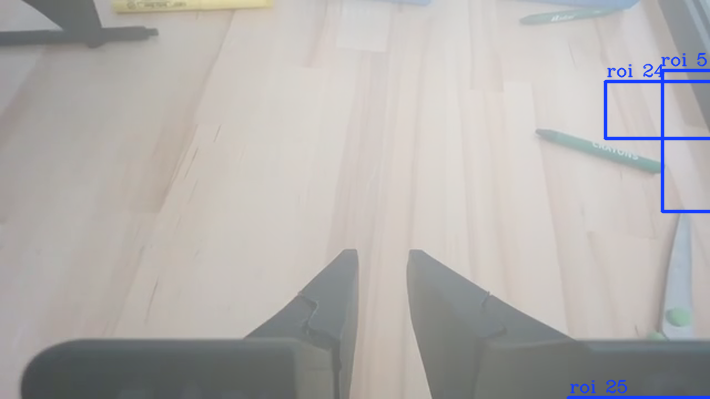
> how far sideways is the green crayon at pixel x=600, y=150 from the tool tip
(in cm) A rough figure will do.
17 cm to the right.
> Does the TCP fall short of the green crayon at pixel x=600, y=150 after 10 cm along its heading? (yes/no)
Yes.
